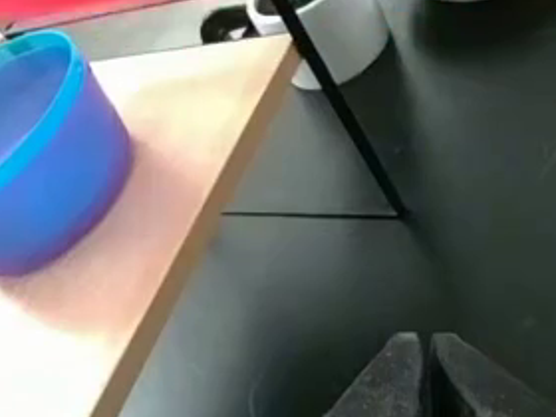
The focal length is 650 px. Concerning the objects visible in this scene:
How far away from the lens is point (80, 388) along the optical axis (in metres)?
0.24

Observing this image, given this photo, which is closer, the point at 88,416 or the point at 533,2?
the point at 88,416

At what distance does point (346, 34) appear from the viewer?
20.43 inches

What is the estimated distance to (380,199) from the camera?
1.442 ft

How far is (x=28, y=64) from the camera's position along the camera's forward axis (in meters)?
0.34

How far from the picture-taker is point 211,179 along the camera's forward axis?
285 millimetres

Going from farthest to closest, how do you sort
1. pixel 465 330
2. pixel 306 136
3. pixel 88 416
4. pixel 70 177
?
pixel 306 136, pixel 465 330, pixel 70 177, pixel 88 416

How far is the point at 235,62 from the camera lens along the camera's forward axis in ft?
1.11

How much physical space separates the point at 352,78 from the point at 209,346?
0.827ft

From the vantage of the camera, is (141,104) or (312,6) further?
(312,6)

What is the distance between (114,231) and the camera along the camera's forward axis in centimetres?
29.5

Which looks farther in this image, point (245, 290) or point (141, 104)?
point (245, 290)

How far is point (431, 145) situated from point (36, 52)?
0.25 metres

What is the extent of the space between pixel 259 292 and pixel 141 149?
15.0 cm

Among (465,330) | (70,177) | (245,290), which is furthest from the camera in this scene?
(245,290)

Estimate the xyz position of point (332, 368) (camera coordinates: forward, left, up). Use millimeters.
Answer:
(370, -32, -93)

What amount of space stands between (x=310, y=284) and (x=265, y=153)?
0.15m

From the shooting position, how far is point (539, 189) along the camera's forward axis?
37.7 centimetres

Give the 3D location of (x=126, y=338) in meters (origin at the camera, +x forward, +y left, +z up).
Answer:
(0.247, 0.056, -0.049)

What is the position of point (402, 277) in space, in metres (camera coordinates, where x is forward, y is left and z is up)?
(0.387, -0.077, -0.042)

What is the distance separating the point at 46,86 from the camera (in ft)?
1.11

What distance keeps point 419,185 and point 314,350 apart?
0.435 feet

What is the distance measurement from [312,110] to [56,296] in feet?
1.00
